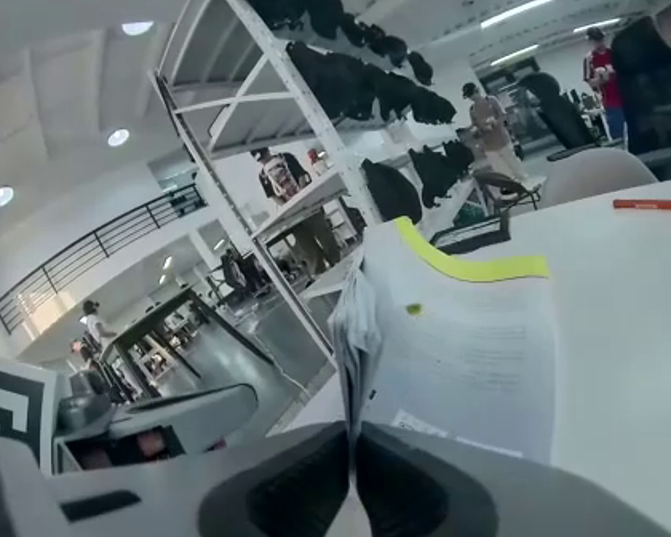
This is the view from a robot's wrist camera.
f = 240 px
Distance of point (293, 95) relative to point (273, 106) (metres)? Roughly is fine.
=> Roughly 0.41 metres in a straight line.
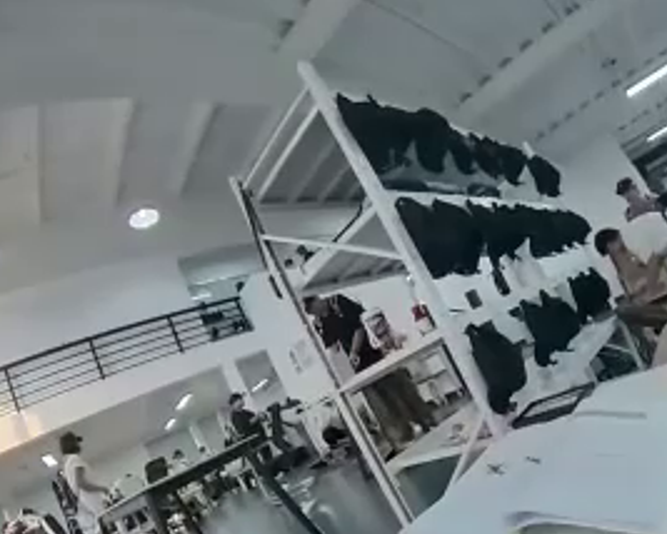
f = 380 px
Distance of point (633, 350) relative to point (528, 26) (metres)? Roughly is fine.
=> Roughly 2.63 metres in a straight line.
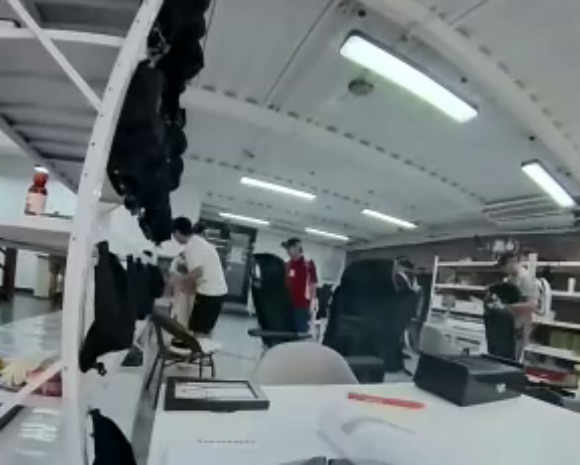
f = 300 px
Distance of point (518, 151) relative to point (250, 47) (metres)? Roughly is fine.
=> Roughly 2.97 metres in a straight line.
